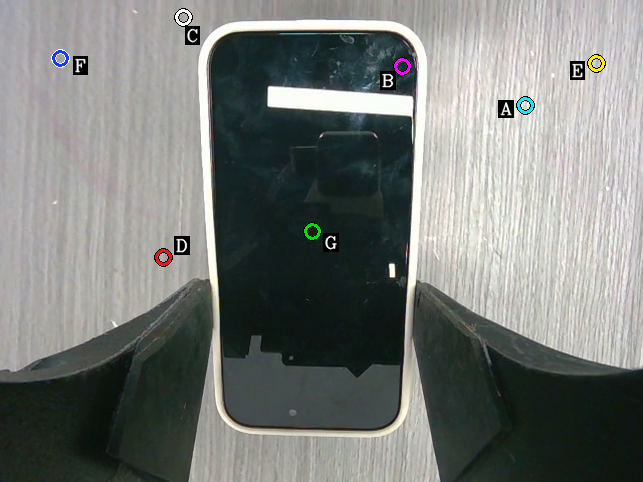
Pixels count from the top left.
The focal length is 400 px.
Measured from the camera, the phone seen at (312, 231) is 136 mm away.
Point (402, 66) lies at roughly 125 mm from the camera.
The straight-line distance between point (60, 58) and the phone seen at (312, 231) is 283 mm.
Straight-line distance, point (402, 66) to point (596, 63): 181 mm.
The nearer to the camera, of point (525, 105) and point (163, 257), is point (525, 105).
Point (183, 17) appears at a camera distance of 275 mm.
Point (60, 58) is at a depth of 293 mm.
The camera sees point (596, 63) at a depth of 231 mm.
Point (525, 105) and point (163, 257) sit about 260 mm from each other.
